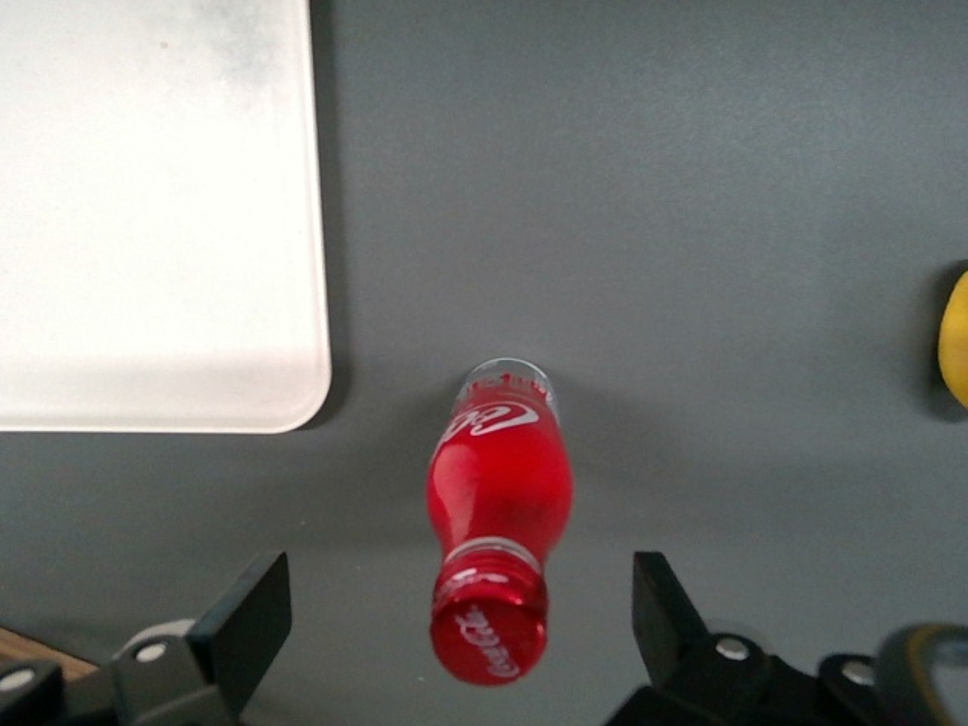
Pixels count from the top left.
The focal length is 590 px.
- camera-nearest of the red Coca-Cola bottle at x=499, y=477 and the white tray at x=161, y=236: The red Coca-Cola bottle
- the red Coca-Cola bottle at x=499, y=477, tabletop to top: 19 cm
